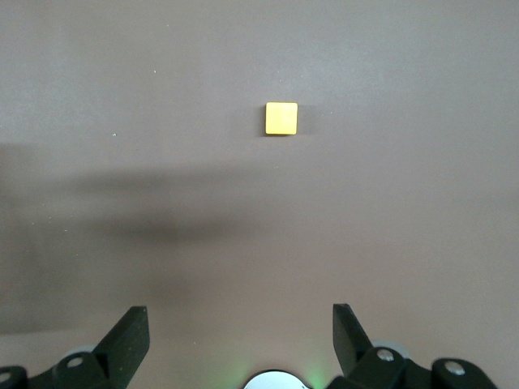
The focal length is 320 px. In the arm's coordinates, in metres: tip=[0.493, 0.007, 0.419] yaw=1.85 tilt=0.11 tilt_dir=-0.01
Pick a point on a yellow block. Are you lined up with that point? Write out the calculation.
Yellow block: pixel (281, 113)
Spot straight below the gripper: (260, 176)
Offset right in the picture ≈ 0.038 m
Offset up in the picture ≈ 0.111 m
Picture right, in the arm's axes = (cos(yaw), sin(yaw)) = (cos(1.85), sin(1.85)) = (-0.276, 0.961)
Picture up, in the arm's axes = (-sin(yaw), cos(yaw)) = (-0.961, -0.276)
Move = offset right × picture right + offset up × picture up = 0.038 × (-0.276, 0.961) + 0.111 × (-0.961, -0.276) = (-0.117, 0.006) m
Target = tip + move = (0.493, 0.007) + (-0.117, 0.006) = (0.376, 0.013) m
Distance to move = √((-0.117)² + 0.006²) = 0.117 m
Lined up (within 0.02 m)? 0.117 ≥ 0.02, so no
